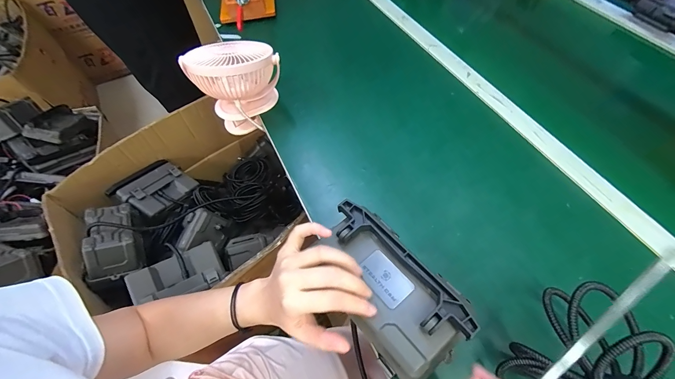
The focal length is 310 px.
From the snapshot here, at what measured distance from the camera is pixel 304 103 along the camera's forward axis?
23.95 inches

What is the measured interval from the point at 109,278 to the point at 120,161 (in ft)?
1.03

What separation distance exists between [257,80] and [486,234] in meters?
0.45

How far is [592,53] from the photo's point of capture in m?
0.82

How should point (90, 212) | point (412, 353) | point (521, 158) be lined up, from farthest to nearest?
1. point (90, 212)
2. point (521, 158)
3. point (412, 353)

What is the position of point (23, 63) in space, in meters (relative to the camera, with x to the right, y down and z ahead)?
(-1.301, -0.521, 1.272)

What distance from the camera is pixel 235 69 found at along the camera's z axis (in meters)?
0.48

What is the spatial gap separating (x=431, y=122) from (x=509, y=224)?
0.23 metres

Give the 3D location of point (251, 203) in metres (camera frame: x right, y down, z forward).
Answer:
(-0.225, 0.036, 0.801)

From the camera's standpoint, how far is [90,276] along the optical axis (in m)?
0.60

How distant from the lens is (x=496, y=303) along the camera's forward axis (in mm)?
400

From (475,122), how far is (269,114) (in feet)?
1.28

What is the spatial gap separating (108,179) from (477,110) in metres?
0.88

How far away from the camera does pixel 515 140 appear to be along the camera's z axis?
0.53 m

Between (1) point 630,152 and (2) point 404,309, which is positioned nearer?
(2) point 404,309

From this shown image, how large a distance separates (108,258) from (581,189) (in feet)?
2.79

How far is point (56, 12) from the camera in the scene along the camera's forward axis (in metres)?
1.55

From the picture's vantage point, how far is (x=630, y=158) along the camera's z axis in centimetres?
85.3

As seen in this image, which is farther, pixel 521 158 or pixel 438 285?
pixel 521 158

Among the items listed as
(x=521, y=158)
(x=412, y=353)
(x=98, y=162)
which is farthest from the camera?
(x=98, y=162)

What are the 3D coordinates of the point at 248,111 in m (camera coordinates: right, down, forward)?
(-0.175, -0.155, 0.607)

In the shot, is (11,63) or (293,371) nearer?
(293,371)

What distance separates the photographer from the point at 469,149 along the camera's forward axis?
53.8 cm
